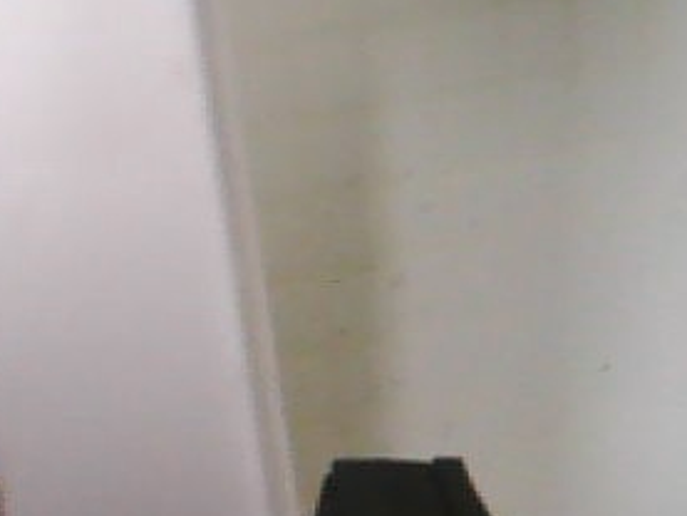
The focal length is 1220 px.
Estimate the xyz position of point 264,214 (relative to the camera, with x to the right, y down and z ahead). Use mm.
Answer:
(-19, -10, 287)

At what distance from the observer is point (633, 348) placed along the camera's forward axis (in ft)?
0.989

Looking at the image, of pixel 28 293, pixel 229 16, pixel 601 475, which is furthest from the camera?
pixel 601 475

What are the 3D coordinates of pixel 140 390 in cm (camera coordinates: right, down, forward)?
(-1.2, 0.8, 7.2)

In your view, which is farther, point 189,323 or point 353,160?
point 353,160

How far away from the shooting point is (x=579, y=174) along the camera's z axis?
0.982 feet

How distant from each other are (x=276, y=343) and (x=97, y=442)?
0.722ft

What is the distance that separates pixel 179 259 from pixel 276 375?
0.224 metres

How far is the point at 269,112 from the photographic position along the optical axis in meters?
0.284

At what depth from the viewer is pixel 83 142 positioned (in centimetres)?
7.0

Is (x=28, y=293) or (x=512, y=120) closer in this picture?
(x=28, y=293)

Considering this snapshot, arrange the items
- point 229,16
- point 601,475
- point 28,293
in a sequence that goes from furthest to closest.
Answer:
point 601,475
point 229,16
point 28,293

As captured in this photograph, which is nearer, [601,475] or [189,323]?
[189,323]

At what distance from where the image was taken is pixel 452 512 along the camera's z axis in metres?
0.103

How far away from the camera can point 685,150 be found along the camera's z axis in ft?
0.991

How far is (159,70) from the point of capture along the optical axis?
7.0cm

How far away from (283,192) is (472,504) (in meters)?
0.188

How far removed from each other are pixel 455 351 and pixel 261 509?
229 millimetres

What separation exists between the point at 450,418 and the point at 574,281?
44mm

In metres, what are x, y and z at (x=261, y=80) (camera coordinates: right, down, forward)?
(-0.019, -0.041, 0.282)

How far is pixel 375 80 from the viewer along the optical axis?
11.43 inches

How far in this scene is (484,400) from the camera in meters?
0.305
